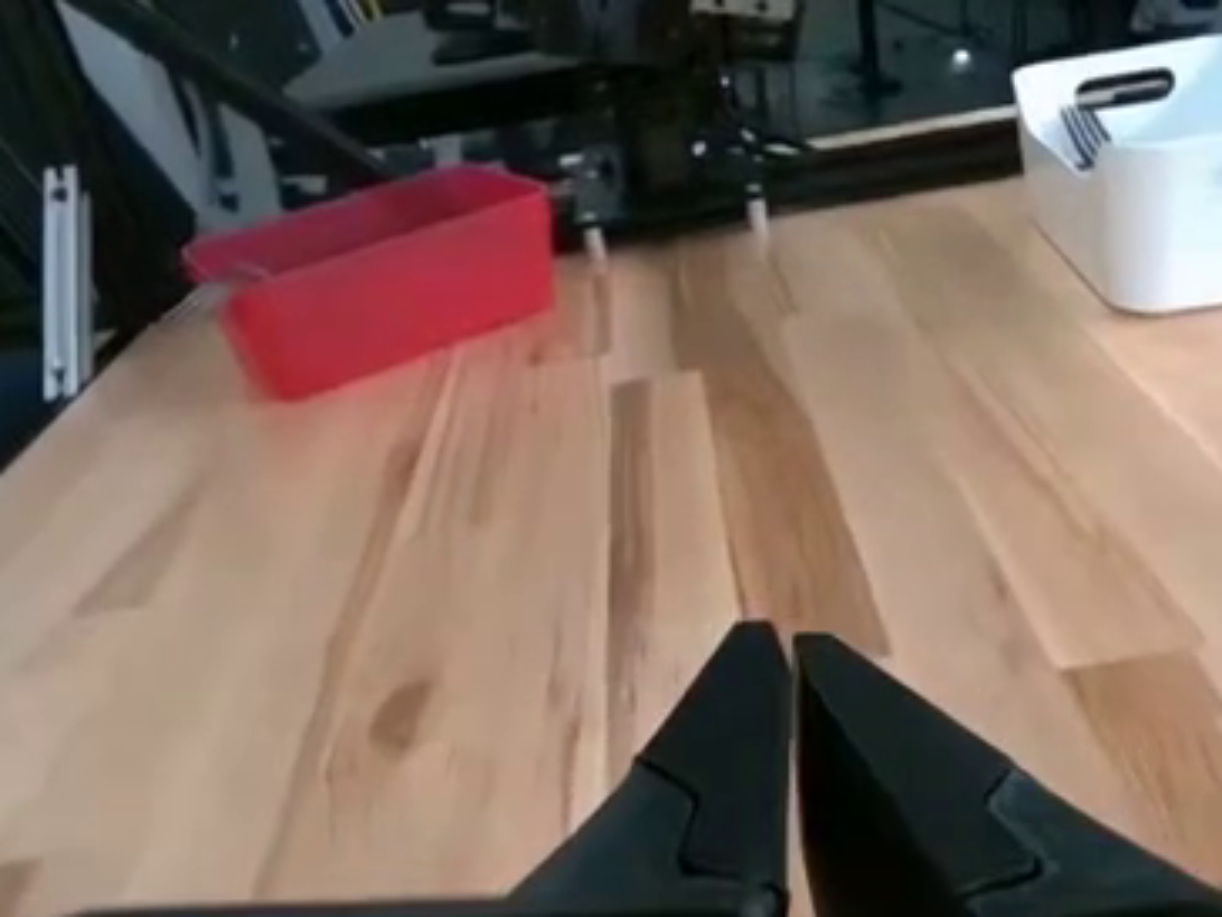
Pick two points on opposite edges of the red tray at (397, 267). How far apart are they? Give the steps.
Real span ≈ 17.9 cm
Opposite edges: (227, 325), (549, 230)
Span in pixels = √((549 - 227)² + (325 - 230)²) = 336 px
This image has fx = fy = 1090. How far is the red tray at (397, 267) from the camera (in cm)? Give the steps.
Distance = focal length · real span / span in pixels = 1090 · 17.9 / 336 = 58.1 cm
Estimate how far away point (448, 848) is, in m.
0.292
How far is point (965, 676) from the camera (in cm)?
32.0
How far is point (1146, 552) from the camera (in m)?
0.357
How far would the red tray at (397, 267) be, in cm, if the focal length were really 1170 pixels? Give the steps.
Distance = focal length · real span / span in pixels = 1170 · 17.9 / 336 = 62.3 cm
